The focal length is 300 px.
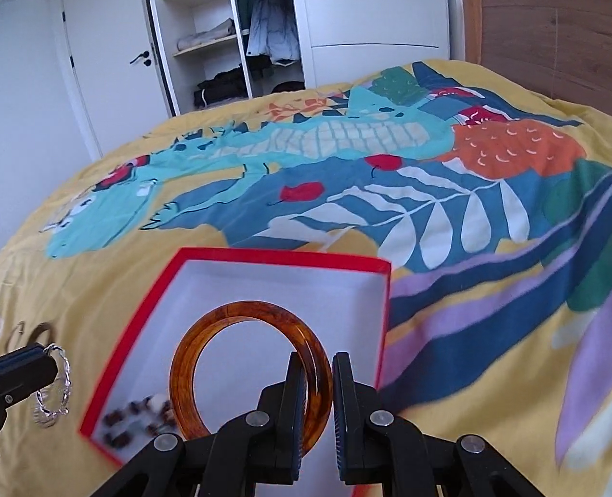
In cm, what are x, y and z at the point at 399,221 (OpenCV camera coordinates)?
(10.3, -3.1, 31.8)

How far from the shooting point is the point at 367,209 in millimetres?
335

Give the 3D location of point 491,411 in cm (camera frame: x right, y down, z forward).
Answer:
(12.0, 10.1, 14.3)

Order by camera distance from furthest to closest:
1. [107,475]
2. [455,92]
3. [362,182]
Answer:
1. [455,92]
2. [362,182]
3. [107,475]

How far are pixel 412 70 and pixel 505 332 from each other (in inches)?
34.12

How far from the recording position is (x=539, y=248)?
0.780 feet

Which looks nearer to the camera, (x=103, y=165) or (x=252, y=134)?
(x=252, y=134)

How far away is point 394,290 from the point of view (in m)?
0.241

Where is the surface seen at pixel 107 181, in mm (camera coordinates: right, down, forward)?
(-547, -202, 676)

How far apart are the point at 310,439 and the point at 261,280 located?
19.1cm

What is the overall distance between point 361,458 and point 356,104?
847 millimetres

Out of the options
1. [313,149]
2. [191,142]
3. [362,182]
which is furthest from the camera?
[191,142]

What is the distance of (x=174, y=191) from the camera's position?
1.615 ft

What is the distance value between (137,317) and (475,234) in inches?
13.32

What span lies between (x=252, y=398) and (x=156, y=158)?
0.691m

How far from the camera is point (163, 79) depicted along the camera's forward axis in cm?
156.6

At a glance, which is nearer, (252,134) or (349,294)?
(349,294)

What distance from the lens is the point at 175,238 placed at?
1.203 ft

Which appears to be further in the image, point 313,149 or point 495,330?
point 313,149

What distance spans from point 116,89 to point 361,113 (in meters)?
1.910

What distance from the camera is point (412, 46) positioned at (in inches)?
45.22

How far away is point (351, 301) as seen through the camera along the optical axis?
24.4 cm

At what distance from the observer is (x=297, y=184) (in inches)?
16.77
